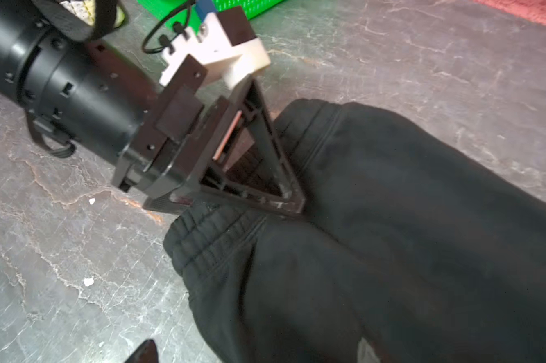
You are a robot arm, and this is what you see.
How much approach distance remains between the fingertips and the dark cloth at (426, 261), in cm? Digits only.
9.4
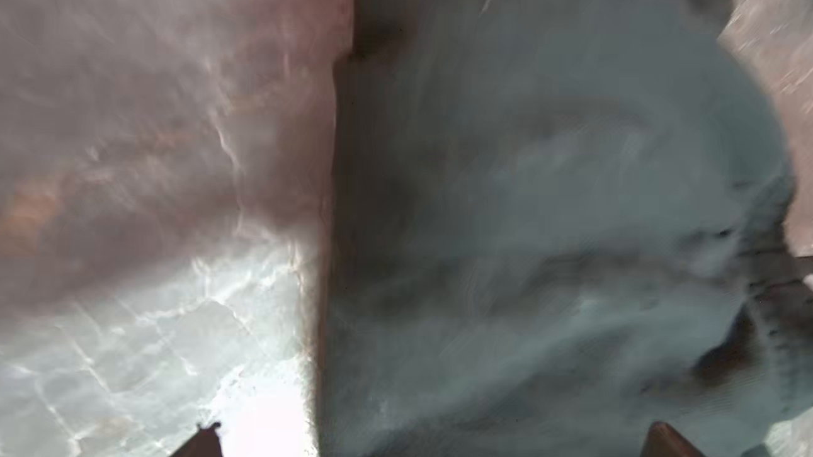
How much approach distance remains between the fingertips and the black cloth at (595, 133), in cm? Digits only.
7.4
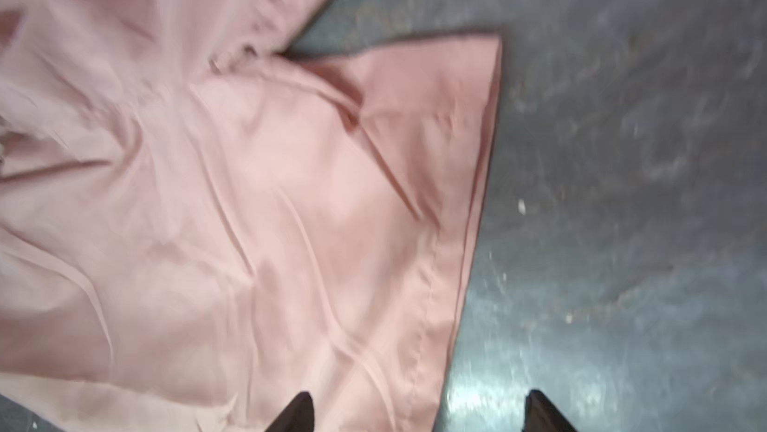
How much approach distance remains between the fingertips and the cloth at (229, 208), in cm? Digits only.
16.1
